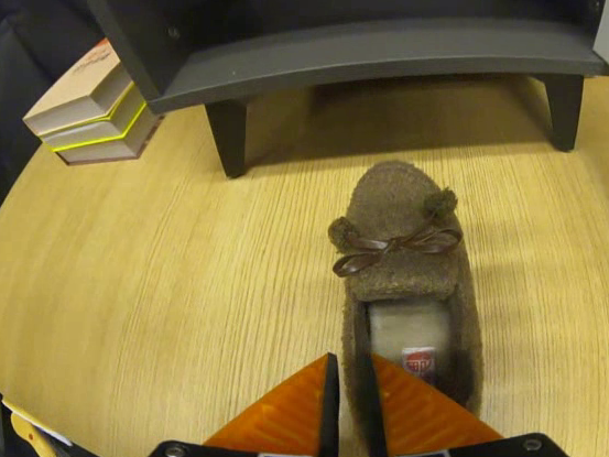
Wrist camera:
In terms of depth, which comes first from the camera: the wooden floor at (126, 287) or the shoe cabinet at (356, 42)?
the shoe cabinet
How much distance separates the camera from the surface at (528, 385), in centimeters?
approximately 15.8 cm
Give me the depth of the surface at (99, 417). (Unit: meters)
approximately 0.214 m
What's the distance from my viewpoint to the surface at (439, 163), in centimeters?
approximately 26.5 cm
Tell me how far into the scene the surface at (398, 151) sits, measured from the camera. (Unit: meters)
approximately 0.284 m
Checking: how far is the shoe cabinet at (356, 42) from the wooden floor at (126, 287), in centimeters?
approximately 28.0 cm
